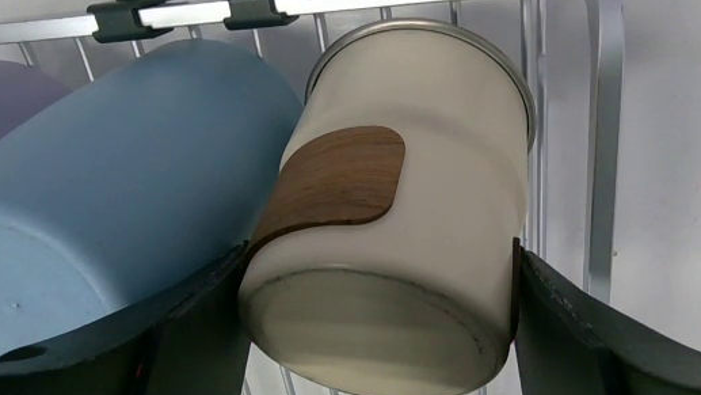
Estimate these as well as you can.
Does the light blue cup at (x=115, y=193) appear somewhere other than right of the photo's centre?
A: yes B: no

A

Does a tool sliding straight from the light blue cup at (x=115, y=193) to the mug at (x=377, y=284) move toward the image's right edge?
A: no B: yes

B

